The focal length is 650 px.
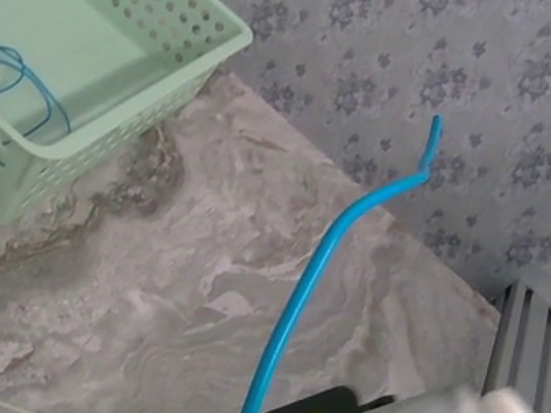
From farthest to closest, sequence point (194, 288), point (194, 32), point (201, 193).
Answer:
point (194, 32) → point (201, 193) → point (194, 288)

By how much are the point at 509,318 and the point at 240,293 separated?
0.303 m

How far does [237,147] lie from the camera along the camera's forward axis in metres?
0.553

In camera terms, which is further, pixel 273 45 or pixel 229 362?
pixel 273 45

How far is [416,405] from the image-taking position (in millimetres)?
118

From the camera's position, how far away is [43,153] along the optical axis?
31.8 cm

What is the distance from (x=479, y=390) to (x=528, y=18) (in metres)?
0.314

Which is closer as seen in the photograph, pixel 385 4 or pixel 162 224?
pixel 162 224

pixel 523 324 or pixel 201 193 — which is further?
pixel 523 324

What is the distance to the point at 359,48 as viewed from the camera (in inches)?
25.12

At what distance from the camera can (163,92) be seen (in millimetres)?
406

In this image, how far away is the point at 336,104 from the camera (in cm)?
67.3

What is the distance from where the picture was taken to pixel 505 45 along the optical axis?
1.922ft

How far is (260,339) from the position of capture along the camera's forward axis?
1.430ft

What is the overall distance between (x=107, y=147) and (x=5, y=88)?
0.287ft

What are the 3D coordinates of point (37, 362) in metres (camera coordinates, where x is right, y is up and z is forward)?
(-0.128, -0.084, 0.336)

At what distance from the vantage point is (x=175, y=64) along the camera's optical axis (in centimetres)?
54.8

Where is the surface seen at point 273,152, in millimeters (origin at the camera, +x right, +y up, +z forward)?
(-2, 48, 578)

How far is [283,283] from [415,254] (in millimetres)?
171

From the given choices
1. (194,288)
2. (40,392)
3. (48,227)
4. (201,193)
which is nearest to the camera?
(40,392)

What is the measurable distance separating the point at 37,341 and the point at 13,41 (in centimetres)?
24.6

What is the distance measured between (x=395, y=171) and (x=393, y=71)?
0.345 feet

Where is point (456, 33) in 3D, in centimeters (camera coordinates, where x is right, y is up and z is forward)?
(16.1, 15.5, 59.7)
